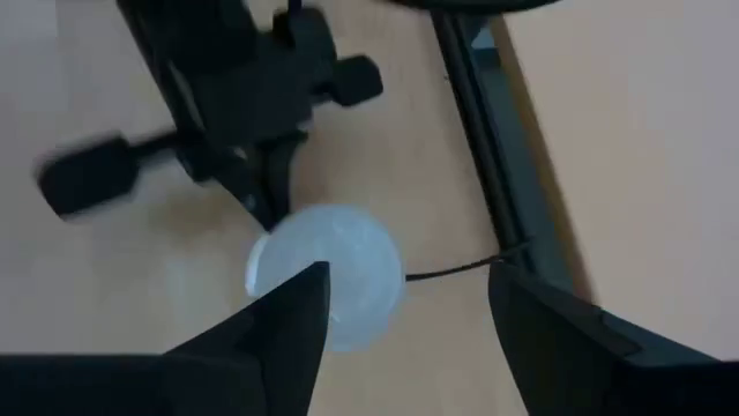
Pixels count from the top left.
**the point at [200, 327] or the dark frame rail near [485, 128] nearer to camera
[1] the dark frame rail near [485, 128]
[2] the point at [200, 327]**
[2] the point at [200, 327]

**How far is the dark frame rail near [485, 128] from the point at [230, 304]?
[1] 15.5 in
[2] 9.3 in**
[2] 9.3 in

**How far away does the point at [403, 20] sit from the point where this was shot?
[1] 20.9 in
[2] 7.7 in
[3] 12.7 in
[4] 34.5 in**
[3] 12.7 in

